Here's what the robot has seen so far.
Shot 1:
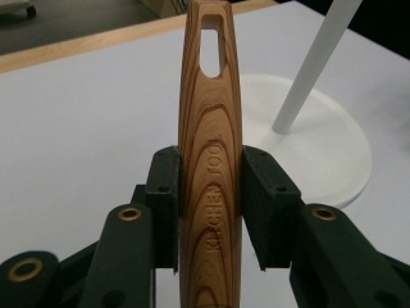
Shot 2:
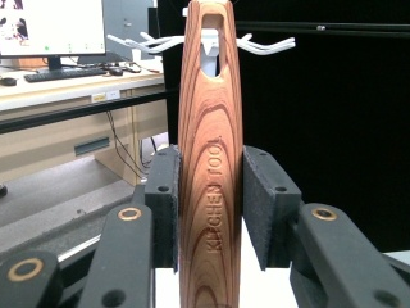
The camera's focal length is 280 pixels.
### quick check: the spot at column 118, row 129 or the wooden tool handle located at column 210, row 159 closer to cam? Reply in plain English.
Depth-wise, of the spot at column 118, row 129 and the wooden tool handle located at column 210, row 159, the nearer is the wooden tool handle located at column 210, row 159.

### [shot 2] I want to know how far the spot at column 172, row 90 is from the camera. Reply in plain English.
The picture puts the spot at column 172, row 90 at a depth of 137.0 centimetres.

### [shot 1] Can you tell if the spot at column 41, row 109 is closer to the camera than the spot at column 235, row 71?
no

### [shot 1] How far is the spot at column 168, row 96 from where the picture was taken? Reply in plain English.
From the look of it, the spot at column 168, row 96 is 35.1 centimetres from the camera.

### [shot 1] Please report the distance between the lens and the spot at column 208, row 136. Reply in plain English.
The spot at column 208, row 136 appears at a camera distance of 9.7 centimetres.

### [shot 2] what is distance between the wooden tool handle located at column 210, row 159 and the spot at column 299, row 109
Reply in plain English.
The wooden tool handle located at column 210, row 159 and the spot at column 299, row 109 are 113.9 centimetres apart.

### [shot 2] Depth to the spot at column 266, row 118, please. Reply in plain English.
The camera sees the spot at column 266, row 118 at a depth of 126.6 centimetres.

